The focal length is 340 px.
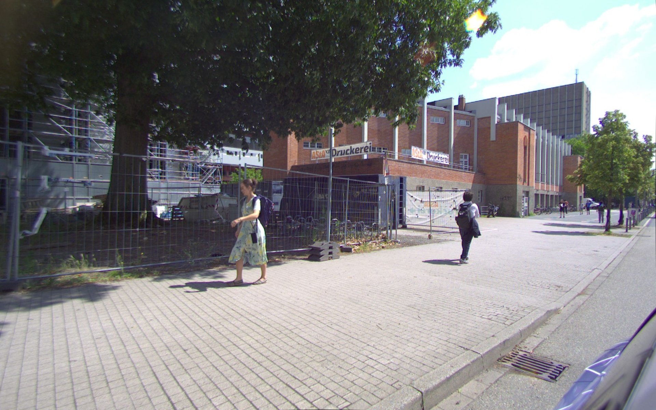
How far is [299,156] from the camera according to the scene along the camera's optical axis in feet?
95.0

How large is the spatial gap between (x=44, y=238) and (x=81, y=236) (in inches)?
41.5

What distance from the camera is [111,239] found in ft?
32.4

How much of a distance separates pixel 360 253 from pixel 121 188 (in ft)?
29.6

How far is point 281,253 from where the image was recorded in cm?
845

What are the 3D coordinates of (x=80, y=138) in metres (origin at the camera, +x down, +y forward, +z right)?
(-3.71, 20.94, -15.03)

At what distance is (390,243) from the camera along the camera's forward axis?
1111 centimetres

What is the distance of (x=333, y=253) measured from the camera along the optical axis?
26.1ft

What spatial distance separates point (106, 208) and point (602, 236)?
20.2 metres

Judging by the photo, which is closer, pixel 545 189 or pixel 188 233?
pixel 188 233

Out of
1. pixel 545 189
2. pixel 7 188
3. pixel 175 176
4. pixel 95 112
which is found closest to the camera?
pixel 95 112

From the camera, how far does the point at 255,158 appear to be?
149ft

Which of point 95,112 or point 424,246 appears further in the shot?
point 95,112

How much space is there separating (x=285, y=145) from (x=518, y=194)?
22.6 metres

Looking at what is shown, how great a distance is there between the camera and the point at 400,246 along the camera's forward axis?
34.2 ft

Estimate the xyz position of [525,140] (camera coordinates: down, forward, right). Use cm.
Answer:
(-580, 3391, 2017)

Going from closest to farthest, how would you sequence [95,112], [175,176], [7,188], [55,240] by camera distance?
[55,240] → [95,112] → [7,188] → [175,176]

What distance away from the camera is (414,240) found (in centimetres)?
1259

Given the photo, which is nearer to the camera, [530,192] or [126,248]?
[126,248]

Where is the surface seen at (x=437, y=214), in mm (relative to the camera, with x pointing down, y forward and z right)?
(656, 17179, 5788)

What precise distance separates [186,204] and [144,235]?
1000 cm

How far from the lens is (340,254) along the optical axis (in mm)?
8608

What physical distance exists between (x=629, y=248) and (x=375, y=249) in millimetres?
8856
